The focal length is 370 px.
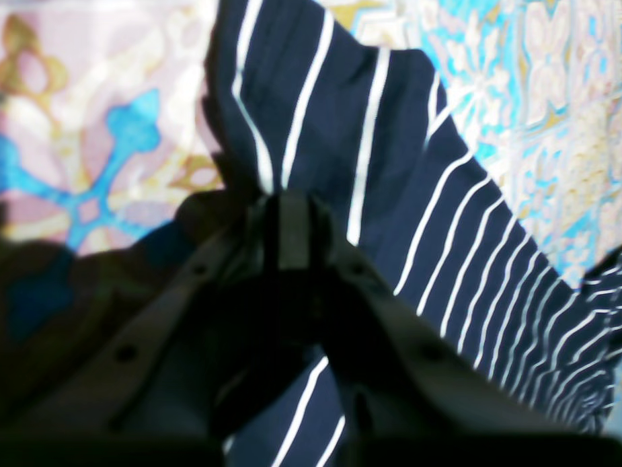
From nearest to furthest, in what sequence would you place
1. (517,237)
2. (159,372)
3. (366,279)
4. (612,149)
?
(159,372) → (366,279) → (517,237) → (612,149)

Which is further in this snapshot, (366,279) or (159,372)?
(366,279)

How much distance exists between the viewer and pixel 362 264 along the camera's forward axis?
3.64 inches

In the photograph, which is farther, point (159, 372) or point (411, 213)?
point (411, 213)

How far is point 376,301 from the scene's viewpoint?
80 millimetres

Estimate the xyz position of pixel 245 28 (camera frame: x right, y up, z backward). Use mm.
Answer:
(-18, 56, -100)

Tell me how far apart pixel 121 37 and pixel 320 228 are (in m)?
0.068

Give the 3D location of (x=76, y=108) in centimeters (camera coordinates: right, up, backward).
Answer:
(-5.5, 2.9, -8.1)

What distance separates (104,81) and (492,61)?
0.176 m

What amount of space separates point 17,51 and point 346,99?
9.1 cm

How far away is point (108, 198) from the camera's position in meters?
0.089

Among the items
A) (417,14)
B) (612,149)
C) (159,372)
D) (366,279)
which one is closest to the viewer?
(159,372)

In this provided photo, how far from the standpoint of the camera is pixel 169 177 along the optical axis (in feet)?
0.321

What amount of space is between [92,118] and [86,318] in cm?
5.0

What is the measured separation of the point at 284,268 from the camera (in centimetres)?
9.3

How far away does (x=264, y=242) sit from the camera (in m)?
0.098

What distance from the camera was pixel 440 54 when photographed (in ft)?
0.518

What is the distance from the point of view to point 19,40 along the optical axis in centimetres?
7.3

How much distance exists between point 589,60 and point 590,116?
0.042 m

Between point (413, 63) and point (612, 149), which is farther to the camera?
point (612, 149)

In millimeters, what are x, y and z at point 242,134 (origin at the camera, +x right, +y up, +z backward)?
(-19, 28, -102)

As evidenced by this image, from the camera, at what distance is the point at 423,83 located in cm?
15.2

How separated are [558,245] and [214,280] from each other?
0.305m
